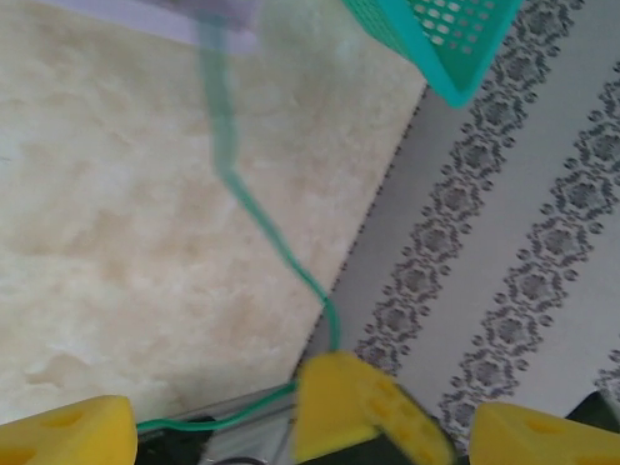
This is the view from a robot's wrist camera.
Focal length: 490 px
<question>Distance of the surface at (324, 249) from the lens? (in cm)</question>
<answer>The depth is 57.4 centimeters.</answer>
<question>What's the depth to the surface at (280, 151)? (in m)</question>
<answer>It's roughly 0.431 meters from the lens.</answer>
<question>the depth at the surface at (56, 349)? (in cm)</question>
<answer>I'd say 32.7 centimeters.</answer>
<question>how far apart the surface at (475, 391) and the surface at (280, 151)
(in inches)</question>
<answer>The distance is about 15.5 inches.</answer>
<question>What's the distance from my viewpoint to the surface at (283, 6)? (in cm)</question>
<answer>The camera is 36.1 centimeters from the surface at (283, 6).</answer>
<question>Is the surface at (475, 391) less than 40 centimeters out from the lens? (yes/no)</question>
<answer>No</answer>
